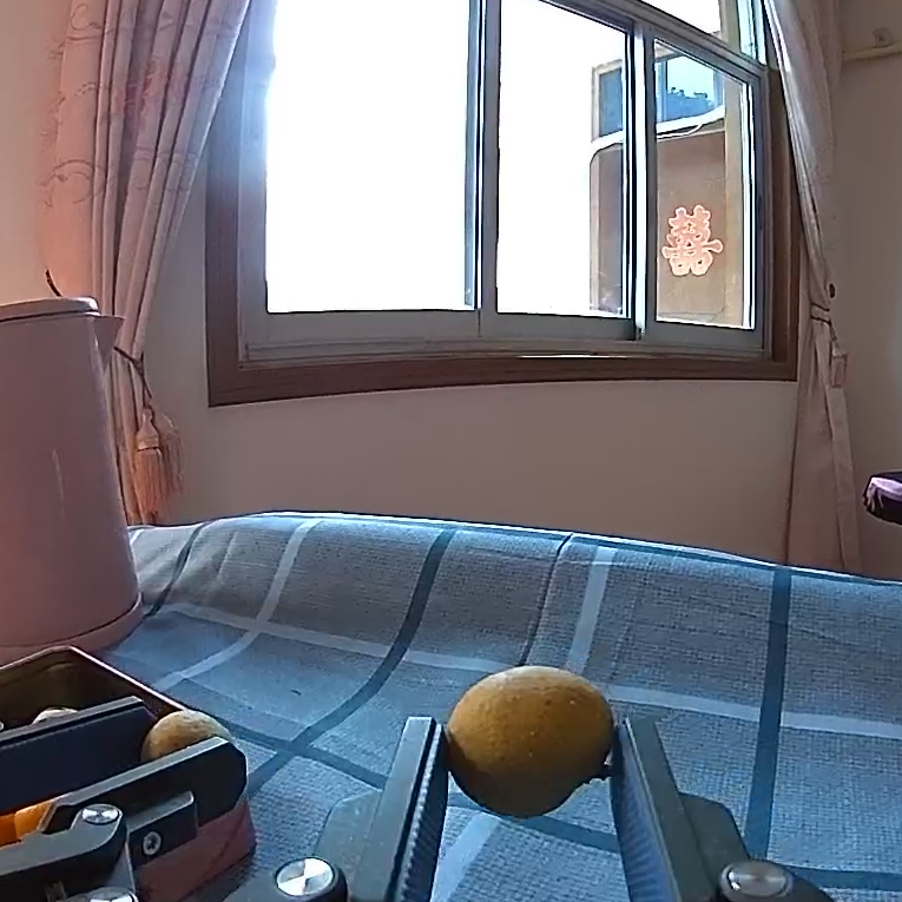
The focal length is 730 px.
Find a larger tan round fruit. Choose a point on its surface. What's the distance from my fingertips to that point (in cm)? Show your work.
Where the fingertips would meet: at (528, 752), depth ≈ 12.9 cm
Larger tan round fruit: at (529, 732), depth ≈ 11.1 cm
Forward = object depth − fingertip depth = 11.1 − 12.9 = -1.8 cm
Right of the fingertips ≈ 0.0 cm
Down from the fingertips ≈ -0.8 cm
Distance = √(forward² + right² + down²) = √((-1.8)² + 0.0² + (-0.8)²) = 2.0 cm
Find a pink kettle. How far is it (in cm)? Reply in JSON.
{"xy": [32, 557], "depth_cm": 37.9}
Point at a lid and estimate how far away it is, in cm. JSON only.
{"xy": [72, 302], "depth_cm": 37.0}
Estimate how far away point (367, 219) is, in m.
1.329
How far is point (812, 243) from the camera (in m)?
2.053
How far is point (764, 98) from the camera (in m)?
1.931
